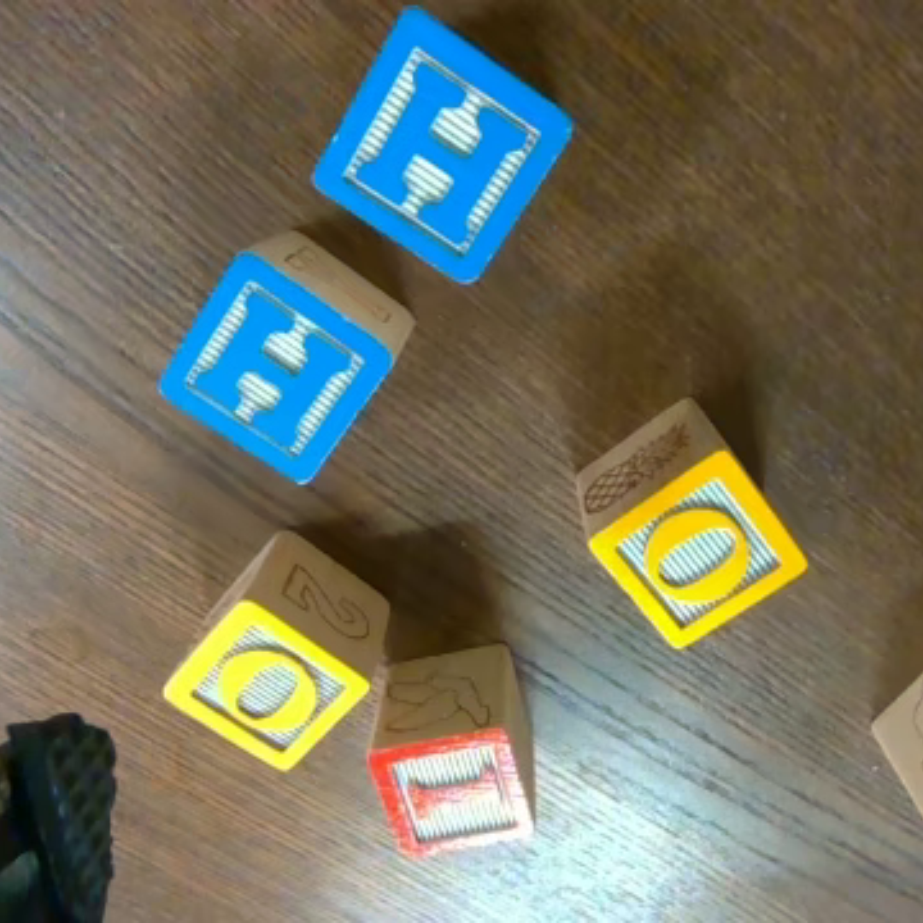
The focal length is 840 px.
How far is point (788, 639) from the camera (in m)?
0.194
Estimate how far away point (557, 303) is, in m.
0.164
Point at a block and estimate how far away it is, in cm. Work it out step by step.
Location: (449, 142)
Opposite edges: (384, 231), (495, 64)
Span in pixels = sqrt((495 - 384)**2 + (231 - 64)**2) = 201 px
Physical span ~ 2.9 cm
Distance from the camera = focal length * physical span / span in pixels = 840 * 2.9 / 201 = 12.1 cm
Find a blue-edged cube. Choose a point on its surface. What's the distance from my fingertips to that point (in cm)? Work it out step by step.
Where the fingertips would meet: pixel (513, 757), depth ~ 9.5 cm
Blue-edged cube: pixel (296, 342), depth ~ 13.6 cm
Forward = object depth - fingertip depth = 13.6 - 9.5 = 4.1 cm
Right of the fingertips ~ -3.6 cm
Down from the fingertips ~ -5.3 cm
Total distance = sqrt(forward**2 + right**2 + down**2) = sqrt(4.1**2 + (-3.6)**2 + (-5.3)**2) = 7.6 cm
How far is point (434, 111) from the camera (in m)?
0.123
